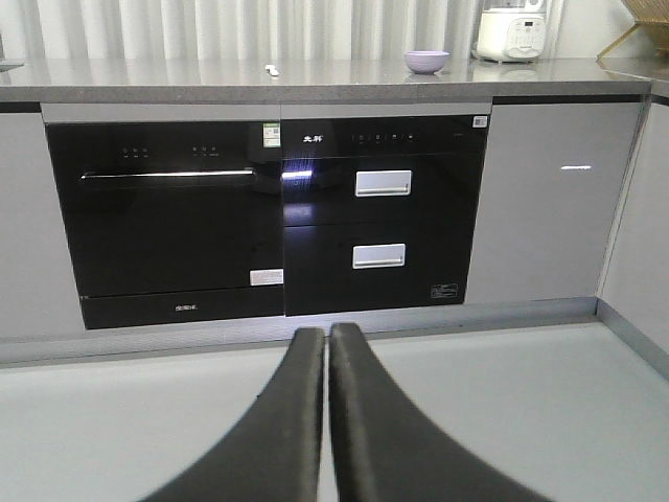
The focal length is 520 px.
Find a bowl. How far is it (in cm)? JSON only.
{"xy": [428, 62], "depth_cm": 150.3}
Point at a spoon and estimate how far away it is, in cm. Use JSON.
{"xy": [273, 70], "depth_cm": 153.3}
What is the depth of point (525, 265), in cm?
169.0
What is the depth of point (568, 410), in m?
1.422
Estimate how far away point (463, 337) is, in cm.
173.0
